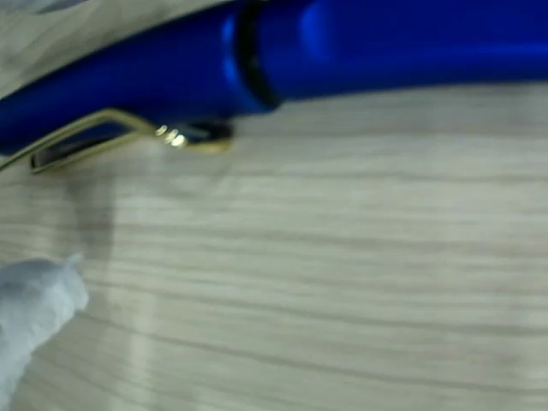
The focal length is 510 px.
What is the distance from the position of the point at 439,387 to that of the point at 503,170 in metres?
0.029

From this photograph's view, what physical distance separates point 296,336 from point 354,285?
13 millimetres

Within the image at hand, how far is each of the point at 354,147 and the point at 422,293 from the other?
0.020 m

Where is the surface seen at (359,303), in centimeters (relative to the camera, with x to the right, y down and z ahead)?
(0.8, 1.1, 6.7)

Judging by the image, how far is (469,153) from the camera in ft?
0.184

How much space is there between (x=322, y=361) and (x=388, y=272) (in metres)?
0.017

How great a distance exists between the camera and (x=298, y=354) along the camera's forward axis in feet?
0.239

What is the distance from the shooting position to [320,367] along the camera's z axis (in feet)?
0.233

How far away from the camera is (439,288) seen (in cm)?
6.1

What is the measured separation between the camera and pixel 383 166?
0.062m

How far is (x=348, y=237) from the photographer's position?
6.6cm

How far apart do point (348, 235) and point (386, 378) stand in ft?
0.067

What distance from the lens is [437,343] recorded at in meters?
0.061

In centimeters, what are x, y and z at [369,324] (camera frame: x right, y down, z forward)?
(1.0, 1.4, 6.6)

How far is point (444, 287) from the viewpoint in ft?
0.198

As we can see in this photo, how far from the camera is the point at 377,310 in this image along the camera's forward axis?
0.215ft

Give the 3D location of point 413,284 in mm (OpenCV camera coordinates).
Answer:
(15, 8, 62)

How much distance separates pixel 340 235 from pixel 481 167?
2.1cm
